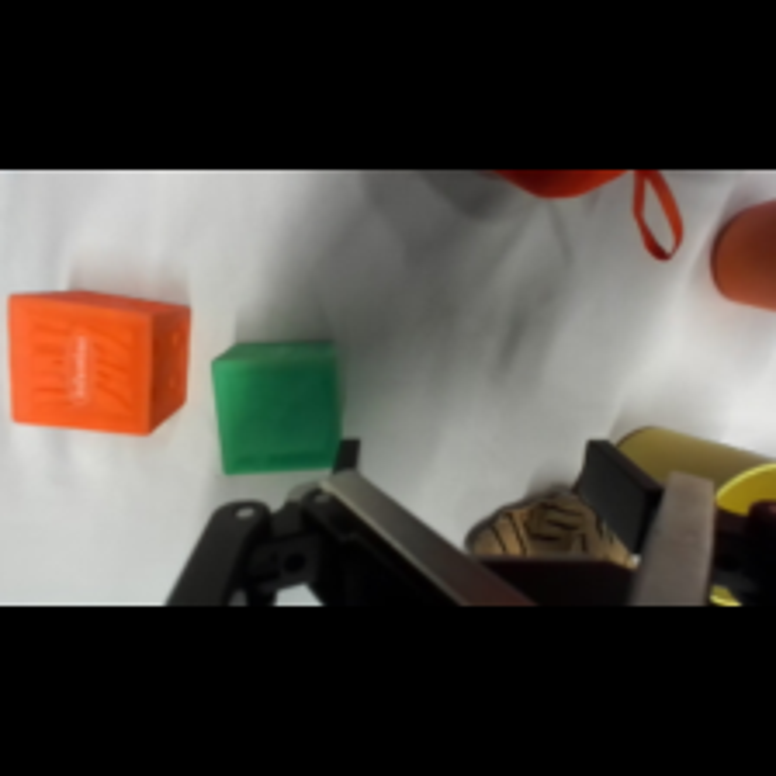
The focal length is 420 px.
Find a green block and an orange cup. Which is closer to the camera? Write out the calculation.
Green block: pixel (278, 407), depth ≈ 19.0 cm
Orange cup: pixel (746, 251), depth ≈ 22.8 cm
Comparison: 19.0 < 22.8
Closer: green block
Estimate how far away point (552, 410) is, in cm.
26.7
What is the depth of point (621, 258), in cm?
24.7
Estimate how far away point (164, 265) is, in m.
0.219
